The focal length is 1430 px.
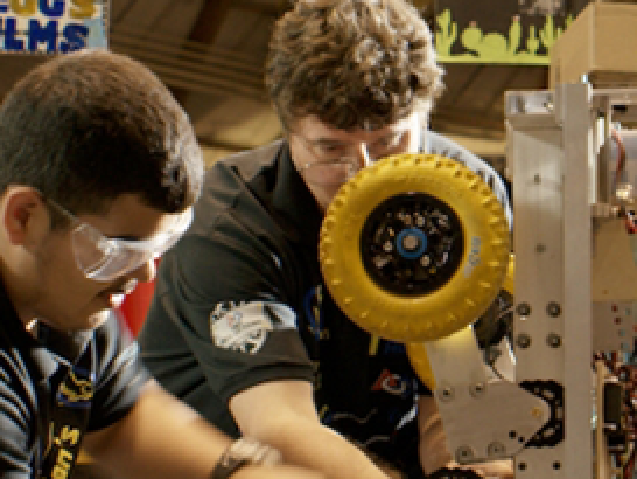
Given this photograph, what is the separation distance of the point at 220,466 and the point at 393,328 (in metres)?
0.67

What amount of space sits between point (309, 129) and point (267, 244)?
0.68 ft

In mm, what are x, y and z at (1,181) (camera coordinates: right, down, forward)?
(-399, -72, 1948)

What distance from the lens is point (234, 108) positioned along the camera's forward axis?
9377mm

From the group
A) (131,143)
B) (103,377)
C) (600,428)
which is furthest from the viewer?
(103,377)

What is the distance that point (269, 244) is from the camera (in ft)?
8.21

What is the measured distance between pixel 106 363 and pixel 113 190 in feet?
1.56

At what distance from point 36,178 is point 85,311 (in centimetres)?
19

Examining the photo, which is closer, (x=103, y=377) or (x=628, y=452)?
(x=628, y=452)

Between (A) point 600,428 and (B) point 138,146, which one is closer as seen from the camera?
(A) point 600,428

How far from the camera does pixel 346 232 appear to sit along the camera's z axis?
160 centimetres

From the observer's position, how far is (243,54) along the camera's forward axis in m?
8.93

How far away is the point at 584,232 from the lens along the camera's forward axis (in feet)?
5.03

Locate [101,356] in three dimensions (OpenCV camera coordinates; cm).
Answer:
(-33, 18, 227)

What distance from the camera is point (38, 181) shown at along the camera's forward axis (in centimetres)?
191

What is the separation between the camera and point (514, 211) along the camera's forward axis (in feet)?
5.23

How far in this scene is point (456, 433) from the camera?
5.07 ft

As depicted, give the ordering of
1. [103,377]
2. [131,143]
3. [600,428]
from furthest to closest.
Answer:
1. [103,377]
2. [131,143]
3. [600,428]

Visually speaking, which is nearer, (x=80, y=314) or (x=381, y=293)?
(x=381, y=293)

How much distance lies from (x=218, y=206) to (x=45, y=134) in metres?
0.72

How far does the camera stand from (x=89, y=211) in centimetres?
190

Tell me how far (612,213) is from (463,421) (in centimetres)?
29

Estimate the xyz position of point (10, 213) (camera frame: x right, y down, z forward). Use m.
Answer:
(-0.38, -0.03, 1.91)
